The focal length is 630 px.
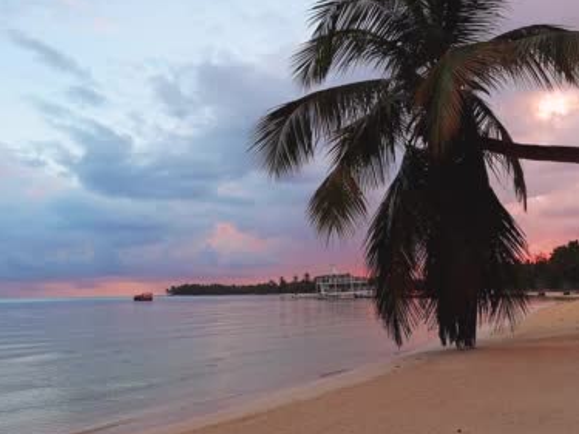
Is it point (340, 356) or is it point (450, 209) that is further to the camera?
point (340, 356)

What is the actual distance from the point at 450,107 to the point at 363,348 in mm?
15056

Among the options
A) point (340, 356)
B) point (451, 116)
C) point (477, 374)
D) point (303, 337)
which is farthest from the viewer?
point (303, 337)

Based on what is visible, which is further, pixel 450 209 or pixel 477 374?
pixel 450 209

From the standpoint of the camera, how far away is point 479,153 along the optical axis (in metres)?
10.7

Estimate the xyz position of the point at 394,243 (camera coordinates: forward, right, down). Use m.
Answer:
(10.91, 1.85, 0.46)

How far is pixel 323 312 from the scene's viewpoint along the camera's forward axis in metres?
64.1

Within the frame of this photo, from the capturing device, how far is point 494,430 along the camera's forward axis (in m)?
5.08

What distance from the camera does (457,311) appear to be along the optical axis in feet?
37.1

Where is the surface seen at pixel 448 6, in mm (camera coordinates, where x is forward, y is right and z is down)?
(10883, 2812, -3708)

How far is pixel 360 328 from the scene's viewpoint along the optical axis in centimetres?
3356

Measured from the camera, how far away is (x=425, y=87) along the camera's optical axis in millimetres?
7512

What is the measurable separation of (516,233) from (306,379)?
5.42 metres

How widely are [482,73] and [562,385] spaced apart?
3.69 meters

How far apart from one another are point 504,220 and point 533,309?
2812cm

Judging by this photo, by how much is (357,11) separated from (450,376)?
605 centimetres

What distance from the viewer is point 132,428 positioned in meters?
9.37

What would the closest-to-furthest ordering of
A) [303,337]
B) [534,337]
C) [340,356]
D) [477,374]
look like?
[477,374]
[534,337]
[340,356]
[303,337]

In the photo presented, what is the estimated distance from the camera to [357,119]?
11.2 metres

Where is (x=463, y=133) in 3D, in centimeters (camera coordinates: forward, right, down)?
(1037, 293, -140)

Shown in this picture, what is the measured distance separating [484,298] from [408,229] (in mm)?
1871

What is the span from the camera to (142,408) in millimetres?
11529

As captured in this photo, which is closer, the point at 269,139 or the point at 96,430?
the point at 96,430
